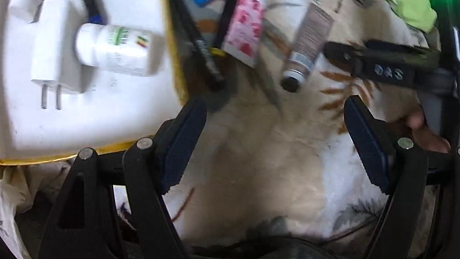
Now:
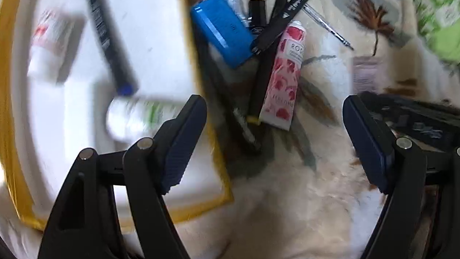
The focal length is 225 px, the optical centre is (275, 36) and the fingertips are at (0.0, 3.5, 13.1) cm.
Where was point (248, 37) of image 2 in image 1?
out of view
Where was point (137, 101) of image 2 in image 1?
[106, 25]
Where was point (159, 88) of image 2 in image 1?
[129, 19]
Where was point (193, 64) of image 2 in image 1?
[163, 1]
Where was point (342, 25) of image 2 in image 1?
out of view
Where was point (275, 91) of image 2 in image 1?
[239, 25]
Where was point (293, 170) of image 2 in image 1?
[258, 109]
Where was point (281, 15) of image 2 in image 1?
out of view
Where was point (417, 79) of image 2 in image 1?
[383, 38]
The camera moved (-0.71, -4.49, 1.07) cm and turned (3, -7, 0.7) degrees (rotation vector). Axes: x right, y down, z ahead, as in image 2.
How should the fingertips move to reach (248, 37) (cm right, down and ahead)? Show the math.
Match in image 1: out of view, so can't triangulate
Estimated depth ≈ 19.9 cm
Right of the camera = (x - centre x) · depth / focal length = (248 - 275) · 19.9 / 225 = -2.4 cm
Down from the camera = (y - centre y) · depth / focal length = (37 - 36) · 19.9 / 225 = 0.1 cm
Offset = (right, down, depth) - fingertips = (-2.4, 0.1, 19.9) - (0.0, 3.5, 13.1) = (-2.4, -3.4, 6.8) cm
Between the fingers? no
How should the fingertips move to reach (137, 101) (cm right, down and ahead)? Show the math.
Match in image 1: (106, 25)
Lens distortion: too large to triangulate
Estimated depth ≈ 13.0 cm
Right of the camera ≈ -9.5 cm
Down from the camera ≈ 4.4 cm
Offset = (right, down, depth) - fingertips = (-9.5, 4.4, 13.0) - (0.0, 3.5, 13.1) = (-9.5, 0.9, -0.1) cm
Between the fingers? no
